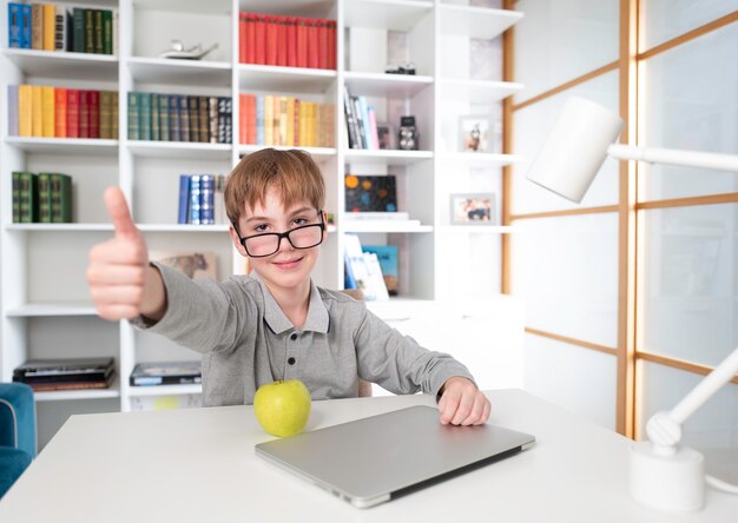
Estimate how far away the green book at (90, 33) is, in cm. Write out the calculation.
Edges: (89, 9), (89, 53)
Real size ≈ 19.9 cm
Size in pixels = 53 - 9 = 44 px
Focal length ≈ 610 px
Distance from the camera = focal length · real size / size in pixels = 610 · 19.9 / 44 = 275.9 cm
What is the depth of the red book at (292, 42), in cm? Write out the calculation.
Edges: (291, 18), (292, 66)
Real size ≈ 23.4 cm
Size in pixels = √((292 - 291)² + (66 - 18)²) = 48 px
Distance from the camera = focal length · real size / size in pixels = 610 · 23.4 / 48 = 297.4 cm
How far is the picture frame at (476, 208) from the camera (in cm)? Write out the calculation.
Edges: (450, 208), (495, 208)
Real size ≈ 24.9 cm
Size in pixels = 495 - 450 = 45 px
Distance from the camera = focal length · real size / size in pixels = 610 · 24.9 / 45 = 337.5 cm
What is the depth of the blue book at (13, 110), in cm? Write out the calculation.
Edges: (13, 85), (13, 136)
Real size ≈ 22.6 cm
Size in pixels = 136 - 85 = 51 px
Distance from the camera = focal length · real size / size in pixels = 610 · 22.6 / 51 = 270.3 cm
